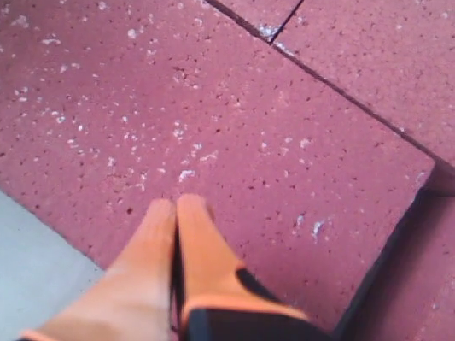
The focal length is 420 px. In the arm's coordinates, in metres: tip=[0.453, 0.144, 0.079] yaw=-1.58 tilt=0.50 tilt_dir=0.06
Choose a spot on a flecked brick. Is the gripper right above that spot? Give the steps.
Flecked brick: pixel (76, 75)
Spot straight below the gripper: (181, 214)
Offset right in the picture ≈ -0.046 m
Offset up in the picture ≈ 0.057 m
Picture right, in the arm's axes = (cos(yaw), sin(yaw)) = (cos(-1.58), sin(-1.58)) = (-0.009, -1.000)
Picture up, in the arm's axes = (-sin(yaw), cos(yaw)) = (1.000, -0.009)
Move = offset right · picture right + offset up · picture up = -0.046 · (-0.009, -1.000) + 0.057 · (1.000, -0.009) = (0.057, 0.045) m
New position = tip + move = (0.453, 0.144) + (0.057, 0.045) = (0.510, 0.189) m
Distance to move = √(0.057² + 0.045²) = 0.073 m
Lined up (within 0.02 m)? 0.073 ≥ 0.02, so no
